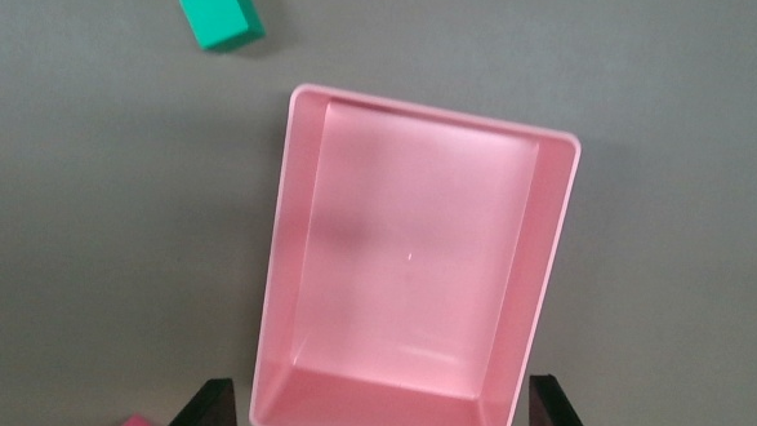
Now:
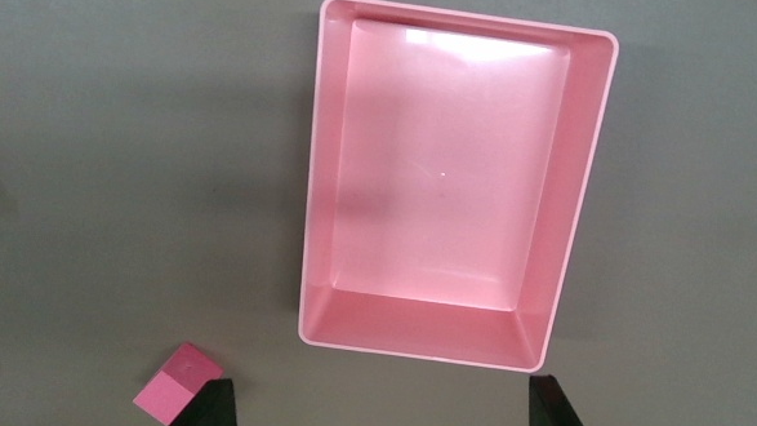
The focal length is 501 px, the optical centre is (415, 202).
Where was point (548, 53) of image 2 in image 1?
[517, 145]
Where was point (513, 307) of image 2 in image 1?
[477, 395]
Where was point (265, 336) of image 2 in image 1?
hidden
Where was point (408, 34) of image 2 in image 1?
[379, 119]
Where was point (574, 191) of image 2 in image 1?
[536, 286]
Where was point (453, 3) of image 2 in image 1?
[426, 92]
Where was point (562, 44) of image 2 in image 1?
[531, 138]
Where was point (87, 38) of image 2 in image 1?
[64, 104]
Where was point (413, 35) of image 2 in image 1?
[384, 121]
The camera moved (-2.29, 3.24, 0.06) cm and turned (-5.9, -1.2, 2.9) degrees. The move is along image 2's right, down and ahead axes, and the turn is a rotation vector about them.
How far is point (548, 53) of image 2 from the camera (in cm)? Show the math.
Same point in image 1: (517, 145)
Lens distortion: small
Corrected for the turn = (517, 145) rotated by (5.9, 1.2, -2.9) degrees = (525, 86)
Parallax in y = 86 - 53 = 33 px
Pixels from centre = 86 - 202 = -116 px
Depth = (focal length * move down - pixels from centre * move ahead) / parallax = (501 * 3.24 - (-116) * 0.06) / 33 = (1623.24 - (-6.96)) / 33 = 1630.2 / 33 = 49.4 cm
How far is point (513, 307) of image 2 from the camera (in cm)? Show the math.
Same point in image 1: (477, 395)
Lens distortion: small
Corrected for the turn = (477, 395) rotated by (5.9, 1.2, -2.9) degrees = (494, 335)
Parallax in y = 335 - 307 = 28 px
Pixels from centre = 335 - 202 = 133 px
Depth = (focal length * move down - pixels from centre * move ahead) / parallax = (501 * 3.24 - 133 * 0.06) / 28 = (1623.24 - 7.98) / 28 = 1615.26 / 28 = 57.7 cm
